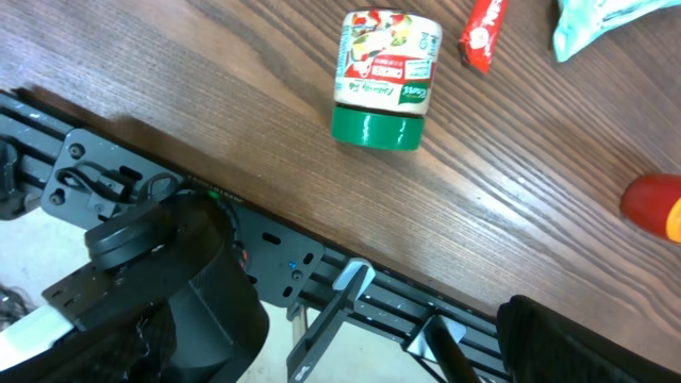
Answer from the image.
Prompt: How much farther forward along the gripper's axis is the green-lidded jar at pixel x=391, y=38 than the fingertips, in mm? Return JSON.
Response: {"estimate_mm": 156}

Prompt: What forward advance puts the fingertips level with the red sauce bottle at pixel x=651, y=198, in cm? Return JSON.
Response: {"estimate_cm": 21.3}

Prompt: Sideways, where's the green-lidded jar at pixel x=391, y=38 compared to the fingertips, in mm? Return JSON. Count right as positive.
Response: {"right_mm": 31}

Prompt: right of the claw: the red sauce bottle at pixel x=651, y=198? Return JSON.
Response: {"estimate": true}

